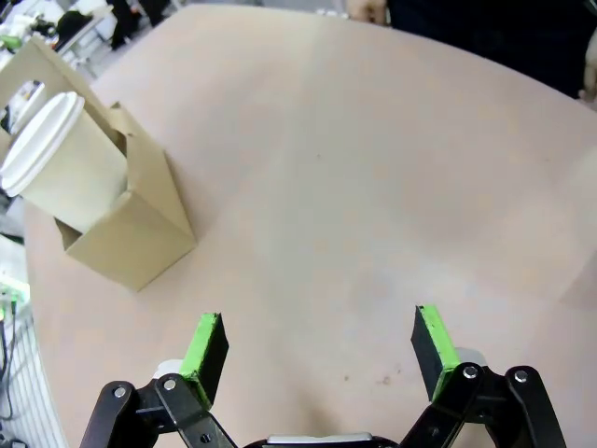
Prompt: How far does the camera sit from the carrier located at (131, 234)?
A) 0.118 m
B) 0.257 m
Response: B

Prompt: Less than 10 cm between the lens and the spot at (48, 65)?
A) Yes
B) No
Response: B

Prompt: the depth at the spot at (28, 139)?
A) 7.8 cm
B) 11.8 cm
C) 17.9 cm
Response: C

